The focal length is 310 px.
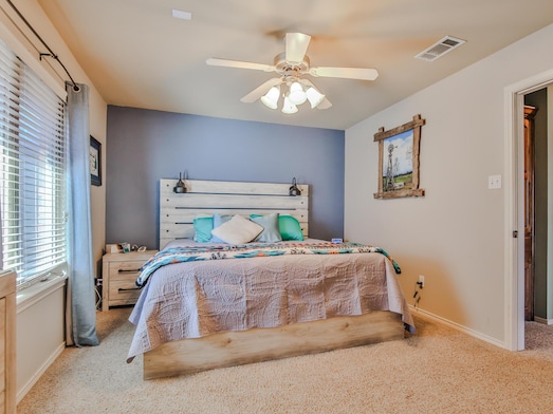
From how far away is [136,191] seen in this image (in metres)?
3.93

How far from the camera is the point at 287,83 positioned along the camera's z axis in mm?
2547

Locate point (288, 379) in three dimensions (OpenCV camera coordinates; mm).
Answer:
(76, 1080, 1894)

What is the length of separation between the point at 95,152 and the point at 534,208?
461 cm

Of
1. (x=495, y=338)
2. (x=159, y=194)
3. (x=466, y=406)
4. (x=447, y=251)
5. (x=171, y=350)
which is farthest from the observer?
(x=159, y=194)

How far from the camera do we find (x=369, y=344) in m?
2.35

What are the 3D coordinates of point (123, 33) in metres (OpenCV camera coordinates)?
(-1.11, -1.27, 2.30)

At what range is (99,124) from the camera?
3573 mm

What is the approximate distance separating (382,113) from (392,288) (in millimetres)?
2350

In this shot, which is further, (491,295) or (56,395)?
(491,295)

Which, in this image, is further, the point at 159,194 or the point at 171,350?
the point at 159,194

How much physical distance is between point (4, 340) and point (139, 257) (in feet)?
8.45

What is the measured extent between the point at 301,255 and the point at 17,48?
2091mm

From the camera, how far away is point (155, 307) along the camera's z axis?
1918 millimetres

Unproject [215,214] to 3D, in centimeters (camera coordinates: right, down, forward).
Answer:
(-75, 10, 380)

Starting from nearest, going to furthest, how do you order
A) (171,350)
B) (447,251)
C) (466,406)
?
(466,406), (171,350), (447,251)

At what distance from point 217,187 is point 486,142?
303cm

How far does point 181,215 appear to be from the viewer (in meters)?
3.97

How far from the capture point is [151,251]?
3.73 metres

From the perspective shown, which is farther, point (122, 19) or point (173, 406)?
point (122, 19)

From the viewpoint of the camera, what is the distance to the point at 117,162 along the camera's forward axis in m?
3.88

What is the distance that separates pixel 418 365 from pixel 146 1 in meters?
2.95

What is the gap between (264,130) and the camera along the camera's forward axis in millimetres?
4393
